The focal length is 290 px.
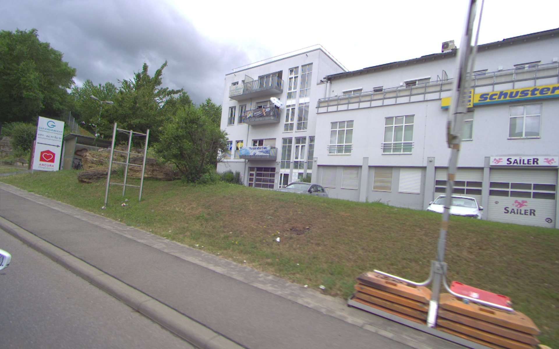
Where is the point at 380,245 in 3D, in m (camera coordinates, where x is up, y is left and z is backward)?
(-1.17, -1.92, -5.49)

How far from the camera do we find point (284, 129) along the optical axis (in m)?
32.8

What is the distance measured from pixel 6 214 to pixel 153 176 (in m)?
5.06

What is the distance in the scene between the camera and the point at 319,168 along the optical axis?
27591 millimetres

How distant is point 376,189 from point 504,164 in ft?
28.3

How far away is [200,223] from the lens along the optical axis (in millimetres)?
7029

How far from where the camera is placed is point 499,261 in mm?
4798

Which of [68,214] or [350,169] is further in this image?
[350,169]

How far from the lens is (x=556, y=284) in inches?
166

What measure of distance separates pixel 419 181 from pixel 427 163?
145cm

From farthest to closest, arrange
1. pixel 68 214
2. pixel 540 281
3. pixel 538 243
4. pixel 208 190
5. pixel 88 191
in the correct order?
pixel 88 191 > pixel 208 190 > pixel 68 214 > pixel 538 243 > pixel 540 281

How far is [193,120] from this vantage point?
9903 mm

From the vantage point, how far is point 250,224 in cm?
668

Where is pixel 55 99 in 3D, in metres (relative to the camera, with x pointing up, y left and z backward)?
(9.50, 26.88, -34.32)

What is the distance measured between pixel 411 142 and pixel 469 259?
19.2 metres

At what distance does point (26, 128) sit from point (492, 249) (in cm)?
3688

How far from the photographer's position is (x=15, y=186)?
1099 centimetres

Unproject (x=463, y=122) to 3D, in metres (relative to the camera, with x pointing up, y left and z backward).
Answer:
(0.67, -2.14, -3.37)

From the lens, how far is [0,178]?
40.9 ft

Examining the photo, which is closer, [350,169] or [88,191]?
[88,191]

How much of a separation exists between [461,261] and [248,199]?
527cm

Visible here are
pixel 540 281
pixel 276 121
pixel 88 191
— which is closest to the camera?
pixel 540 281

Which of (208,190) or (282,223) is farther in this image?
(208,190)
